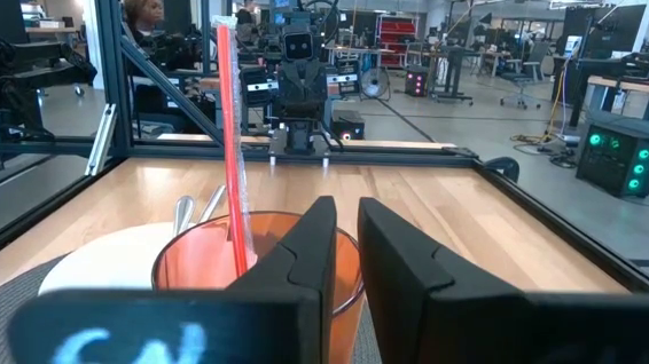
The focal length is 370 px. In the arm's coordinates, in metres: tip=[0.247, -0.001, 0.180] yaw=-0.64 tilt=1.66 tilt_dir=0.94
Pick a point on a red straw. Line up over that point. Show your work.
Red straw: pixel (223, 31)
Where the gripper would land: below the picture
Error right in the picture ≈ -0.061 m
Error up in the picture ≈ 0.114 m
Picture right, in the arm's axes = (cos(yaw), sin(yaw)) = (cos(-0.64), sin(-0.64)) = (0.802, -0.597)
Picture up, in the arm's axes = (-sin(yaw), cos(yaw)) = (0.597, 0.802)
Move = error right * picture right + error up * picture up = -0.061 * (0.802, -0.597) + 0.114 * (0.597, 0.802) = (0.019, 0.128) m
New position = tip + move = (0.247, -0.001) + (0.019, 0.128) = (0.266, 0.127) m
Length of the move = sqrt(0.019^2 + 0.128^2) = 0.129 m
Lined up already (within 0.02 m)? 0.129 >= 0.02, so no
